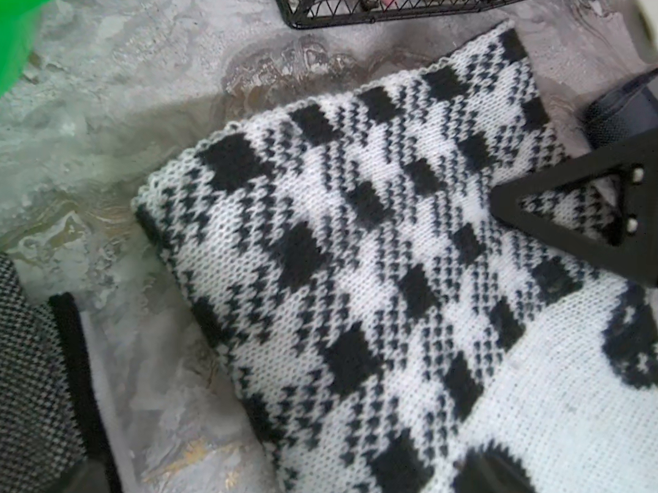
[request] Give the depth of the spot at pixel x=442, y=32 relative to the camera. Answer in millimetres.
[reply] 296 millimetres.
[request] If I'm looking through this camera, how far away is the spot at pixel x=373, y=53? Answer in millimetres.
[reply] 257 millimetres.
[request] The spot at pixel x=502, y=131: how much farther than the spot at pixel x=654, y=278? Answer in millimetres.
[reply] 43 millimetres.
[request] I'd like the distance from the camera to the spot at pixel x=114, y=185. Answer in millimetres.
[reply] 162 millimetres.
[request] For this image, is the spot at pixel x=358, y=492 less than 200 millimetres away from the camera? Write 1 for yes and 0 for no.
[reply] 1
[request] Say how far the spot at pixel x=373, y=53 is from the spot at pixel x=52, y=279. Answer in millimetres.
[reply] 212 millimetres.
